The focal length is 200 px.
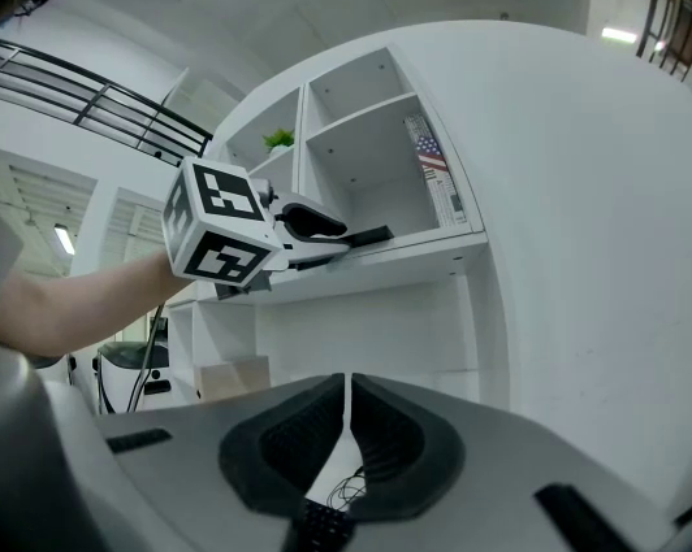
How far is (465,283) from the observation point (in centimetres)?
43.7

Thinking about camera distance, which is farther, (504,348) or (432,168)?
(432,168)

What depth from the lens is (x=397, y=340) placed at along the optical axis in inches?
19.66

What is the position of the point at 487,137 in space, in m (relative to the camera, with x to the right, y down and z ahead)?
(0.224, -0.222, 0.234)

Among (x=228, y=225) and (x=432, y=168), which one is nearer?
(x=228, y=225)

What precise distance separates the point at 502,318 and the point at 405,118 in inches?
15.11

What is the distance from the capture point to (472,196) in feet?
0.740

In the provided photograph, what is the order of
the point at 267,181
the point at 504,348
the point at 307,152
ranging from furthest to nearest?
the point at 307,152
the point at 504,348
the point at 267,181

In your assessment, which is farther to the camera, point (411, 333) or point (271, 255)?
point (411, 333)

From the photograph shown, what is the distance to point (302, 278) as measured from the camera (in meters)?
0.334

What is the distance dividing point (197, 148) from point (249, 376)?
3287mm

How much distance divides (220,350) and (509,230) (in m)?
0.750

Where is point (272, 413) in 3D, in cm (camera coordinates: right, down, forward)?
(-2.7, 5.0, 6.0)

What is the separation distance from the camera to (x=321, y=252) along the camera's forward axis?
0.726 ft

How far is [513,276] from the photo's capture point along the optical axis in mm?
191

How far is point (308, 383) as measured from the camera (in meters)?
0.093

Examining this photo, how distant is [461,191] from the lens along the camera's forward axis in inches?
9.22

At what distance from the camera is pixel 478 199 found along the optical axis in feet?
0.730

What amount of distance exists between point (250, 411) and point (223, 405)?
12 mm

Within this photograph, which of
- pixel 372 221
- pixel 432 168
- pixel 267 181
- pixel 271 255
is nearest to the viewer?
pixel 271 255

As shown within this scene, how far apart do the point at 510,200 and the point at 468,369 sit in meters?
0.390

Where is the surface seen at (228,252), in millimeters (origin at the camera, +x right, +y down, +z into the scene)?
(-85, -17, 128)

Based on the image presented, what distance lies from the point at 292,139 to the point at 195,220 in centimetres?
51.2
